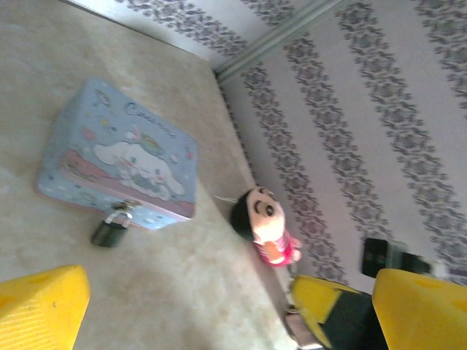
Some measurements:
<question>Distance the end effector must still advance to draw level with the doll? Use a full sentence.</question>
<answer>The fingertips would draw level with the doll after a forward move of 36.5 cm.</answer>
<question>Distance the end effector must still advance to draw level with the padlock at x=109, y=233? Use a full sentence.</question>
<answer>The fingertips would draw level with the padlock at x=109, y=233 after a forward move of 19.6 cm.</answer>
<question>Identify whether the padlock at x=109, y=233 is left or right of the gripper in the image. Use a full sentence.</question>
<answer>Compared with the jaws, the padlock at x=109, y=233 is off to the left.</answer>
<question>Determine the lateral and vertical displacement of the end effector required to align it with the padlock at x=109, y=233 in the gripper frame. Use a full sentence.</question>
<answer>To line the gripper up with the padlock at x=109, y=233 in its own frame, it should move 13.9 cm left and 13.0 cm down.</answer>
